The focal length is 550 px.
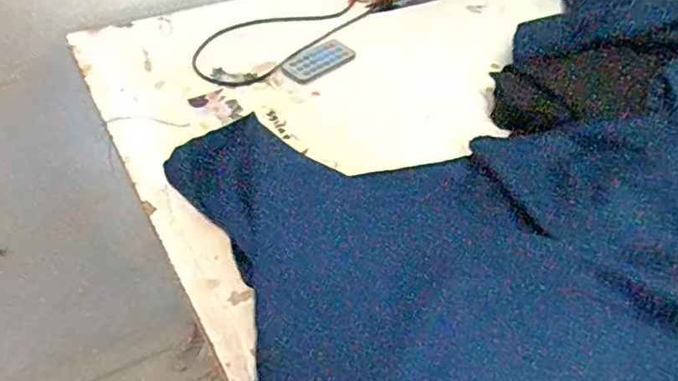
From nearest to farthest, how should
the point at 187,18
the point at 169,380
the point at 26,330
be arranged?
the point at 187,18, the point at 26,330, the point at 169,380

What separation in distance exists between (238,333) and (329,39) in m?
0.38

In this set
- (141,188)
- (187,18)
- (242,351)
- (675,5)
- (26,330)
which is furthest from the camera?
(26,330)

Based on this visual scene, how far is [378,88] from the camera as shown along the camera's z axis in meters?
0.62

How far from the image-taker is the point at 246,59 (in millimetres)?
618

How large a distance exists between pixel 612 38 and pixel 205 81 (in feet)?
1.38

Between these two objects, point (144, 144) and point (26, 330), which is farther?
point (26, 330)

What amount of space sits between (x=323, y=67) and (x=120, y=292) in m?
0.67

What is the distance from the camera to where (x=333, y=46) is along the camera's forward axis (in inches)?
24.90

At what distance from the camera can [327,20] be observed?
2.219 ft

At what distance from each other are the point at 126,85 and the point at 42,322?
628 mm

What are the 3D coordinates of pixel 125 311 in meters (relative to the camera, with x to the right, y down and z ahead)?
(-0.410, 0.233, 1.068)

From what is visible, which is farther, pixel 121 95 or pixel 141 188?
pixel 121 95

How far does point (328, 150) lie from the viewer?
547 millimetres

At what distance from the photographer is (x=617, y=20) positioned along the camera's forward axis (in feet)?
1.83

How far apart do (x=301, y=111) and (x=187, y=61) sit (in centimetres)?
14.5

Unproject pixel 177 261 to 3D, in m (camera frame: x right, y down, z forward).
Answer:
(-0.128, 0.056, 0.440)

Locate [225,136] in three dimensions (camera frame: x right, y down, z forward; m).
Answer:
(-0.105, -0.050, 0.512)

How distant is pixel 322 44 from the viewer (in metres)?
0.64

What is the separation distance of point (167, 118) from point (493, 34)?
1.378 feet

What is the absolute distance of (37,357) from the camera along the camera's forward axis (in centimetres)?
101.5

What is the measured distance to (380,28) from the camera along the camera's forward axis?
672 millimetres

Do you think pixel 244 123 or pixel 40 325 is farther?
pixel 40 325
